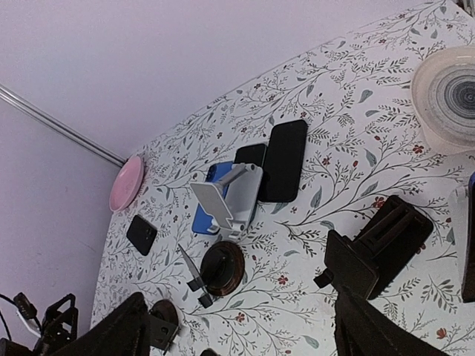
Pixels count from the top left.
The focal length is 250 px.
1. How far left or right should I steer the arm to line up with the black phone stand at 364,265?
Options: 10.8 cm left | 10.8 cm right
10.8 cm right
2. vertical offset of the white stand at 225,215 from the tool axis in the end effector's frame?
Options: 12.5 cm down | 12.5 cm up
12.5 cm down
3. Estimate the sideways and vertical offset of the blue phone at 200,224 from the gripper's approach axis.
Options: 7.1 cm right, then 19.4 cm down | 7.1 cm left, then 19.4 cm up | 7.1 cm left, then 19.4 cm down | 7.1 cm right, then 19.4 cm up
7.1 cm left, then 19.4 cm down
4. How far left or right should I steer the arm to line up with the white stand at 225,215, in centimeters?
2.0 cm left
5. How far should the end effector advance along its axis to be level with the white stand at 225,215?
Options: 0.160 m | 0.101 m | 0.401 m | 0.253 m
0.253 m
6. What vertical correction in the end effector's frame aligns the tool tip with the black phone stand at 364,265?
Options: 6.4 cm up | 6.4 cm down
6.4 cm down
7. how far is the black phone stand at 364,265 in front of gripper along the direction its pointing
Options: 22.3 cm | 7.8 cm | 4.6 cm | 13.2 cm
7.8 cm
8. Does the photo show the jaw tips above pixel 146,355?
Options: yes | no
yes
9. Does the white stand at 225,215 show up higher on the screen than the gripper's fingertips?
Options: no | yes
yes
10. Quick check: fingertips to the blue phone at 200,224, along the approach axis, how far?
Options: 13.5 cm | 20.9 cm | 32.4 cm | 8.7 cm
32.4 cm
